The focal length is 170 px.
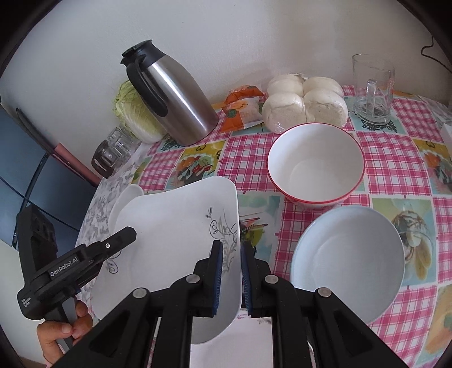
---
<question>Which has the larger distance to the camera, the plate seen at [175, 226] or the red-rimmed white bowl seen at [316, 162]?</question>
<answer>the red-rimmed white bowl</answer>
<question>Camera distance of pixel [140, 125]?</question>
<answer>0.397m</answer>
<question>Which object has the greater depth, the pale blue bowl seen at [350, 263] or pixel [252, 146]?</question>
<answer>pixel [252, 146]</answer>
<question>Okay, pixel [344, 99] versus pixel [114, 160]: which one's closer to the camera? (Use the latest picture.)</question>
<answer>pixel [344, 99]</answer>
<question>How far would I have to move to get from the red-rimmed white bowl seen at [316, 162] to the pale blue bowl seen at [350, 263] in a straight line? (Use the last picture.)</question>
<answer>0.143m</answer>
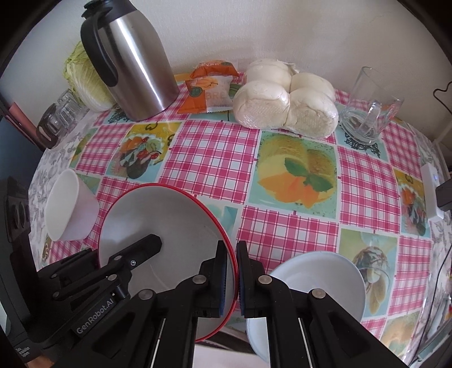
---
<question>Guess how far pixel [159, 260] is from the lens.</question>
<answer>0.153m</answer>
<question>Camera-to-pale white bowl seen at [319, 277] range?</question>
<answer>0.139m</answer>
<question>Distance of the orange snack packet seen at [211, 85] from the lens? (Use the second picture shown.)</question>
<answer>0.234m</answer>
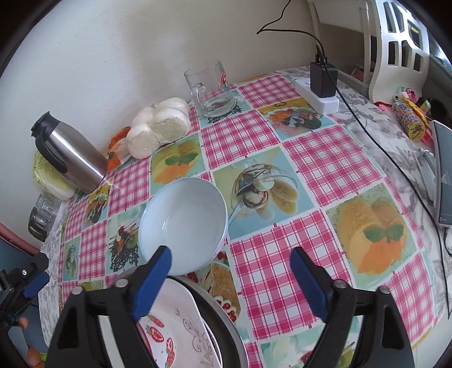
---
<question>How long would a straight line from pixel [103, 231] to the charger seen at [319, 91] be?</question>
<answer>0.515m</answer>
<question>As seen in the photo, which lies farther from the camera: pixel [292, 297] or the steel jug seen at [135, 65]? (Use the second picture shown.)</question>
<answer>the steel jug seen at [135, 65]</answer>
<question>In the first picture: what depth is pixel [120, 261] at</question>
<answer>0.165m</answer>
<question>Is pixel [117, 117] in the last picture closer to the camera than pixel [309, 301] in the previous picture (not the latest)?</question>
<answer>no</answer>
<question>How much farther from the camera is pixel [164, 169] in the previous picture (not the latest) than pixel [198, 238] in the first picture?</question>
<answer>0.080m</answer>
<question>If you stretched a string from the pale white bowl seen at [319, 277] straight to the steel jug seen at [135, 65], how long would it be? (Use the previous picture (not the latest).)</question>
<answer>0.373m</answer>
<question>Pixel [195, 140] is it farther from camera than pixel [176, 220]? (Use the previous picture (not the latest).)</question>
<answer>yes</answer>
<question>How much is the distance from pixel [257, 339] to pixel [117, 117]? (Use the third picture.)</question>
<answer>0.649m</answer>
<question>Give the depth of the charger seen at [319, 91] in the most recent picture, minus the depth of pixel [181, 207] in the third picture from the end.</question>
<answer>0.071m</answer>
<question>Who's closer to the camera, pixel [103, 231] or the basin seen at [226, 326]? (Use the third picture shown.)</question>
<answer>the basin seen at [226, 326]</answer>
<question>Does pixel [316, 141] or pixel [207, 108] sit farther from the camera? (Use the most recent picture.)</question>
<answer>pixel [207, 108]</answer>
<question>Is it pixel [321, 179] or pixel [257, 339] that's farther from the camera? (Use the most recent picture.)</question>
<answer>pixel [321, 179]</answer>
